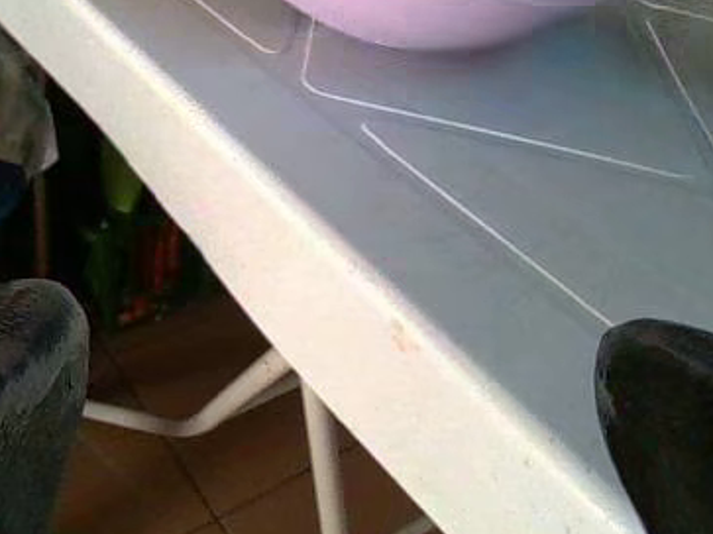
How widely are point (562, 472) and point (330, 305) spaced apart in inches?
2.66

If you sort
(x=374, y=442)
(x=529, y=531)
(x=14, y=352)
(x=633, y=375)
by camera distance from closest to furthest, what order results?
(x=14, y=352)
(x=633, y=375)
(x=529, y=531)
(x=374, y=442)

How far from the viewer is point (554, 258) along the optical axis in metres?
0.179

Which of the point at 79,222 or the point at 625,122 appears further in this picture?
the point at 79,222

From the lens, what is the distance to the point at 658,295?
0.172m

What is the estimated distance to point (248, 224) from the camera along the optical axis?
210 millimetres

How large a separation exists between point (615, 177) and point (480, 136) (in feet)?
0.115

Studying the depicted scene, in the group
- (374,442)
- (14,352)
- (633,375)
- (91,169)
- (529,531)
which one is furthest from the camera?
(91,169)

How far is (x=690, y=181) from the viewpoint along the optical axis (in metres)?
0.203

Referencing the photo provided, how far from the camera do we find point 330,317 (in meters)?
0.192

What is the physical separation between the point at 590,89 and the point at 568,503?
13.0 cm

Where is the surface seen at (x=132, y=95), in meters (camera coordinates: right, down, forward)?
(-0.070, -0.054, 0.244)

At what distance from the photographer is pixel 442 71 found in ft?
0.766

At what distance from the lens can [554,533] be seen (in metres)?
0.153

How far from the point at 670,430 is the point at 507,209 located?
107 millimetres

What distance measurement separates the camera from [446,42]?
229 millimetres

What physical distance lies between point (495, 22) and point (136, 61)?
0.105m

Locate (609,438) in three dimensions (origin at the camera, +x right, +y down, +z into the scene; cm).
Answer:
(3.1, 2.1, 10.1)

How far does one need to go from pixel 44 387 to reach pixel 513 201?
13.6cm

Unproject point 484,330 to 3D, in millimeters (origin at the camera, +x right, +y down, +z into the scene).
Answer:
(25, 13, 162)

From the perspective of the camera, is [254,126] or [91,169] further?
[91,169]

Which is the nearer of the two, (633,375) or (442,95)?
(633,375)

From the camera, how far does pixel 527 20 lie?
22.1 centimetres
